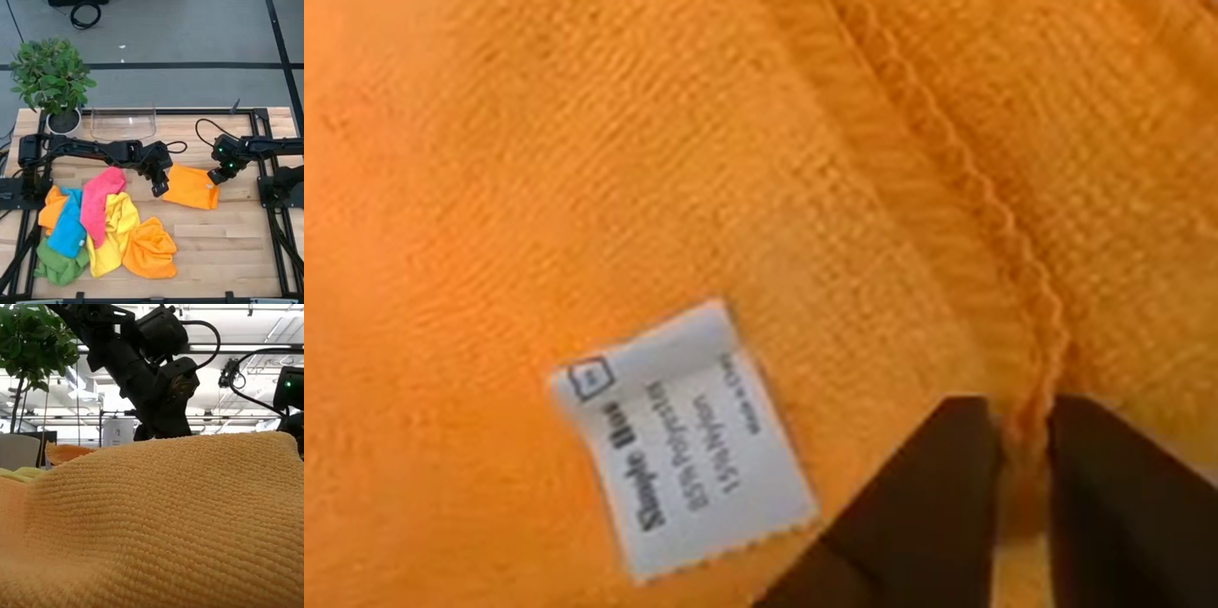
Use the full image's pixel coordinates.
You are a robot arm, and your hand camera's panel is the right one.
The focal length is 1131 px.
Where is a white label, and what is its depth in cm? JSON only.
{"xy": [674, 436], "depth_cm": 13.4}
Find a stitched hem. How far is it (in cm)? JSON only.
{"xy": [986, 293], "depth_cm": 11.8}
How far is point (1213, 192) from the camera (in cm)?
11.1
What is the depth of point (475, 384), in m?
0.14
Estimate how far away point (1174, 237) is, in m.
0.11
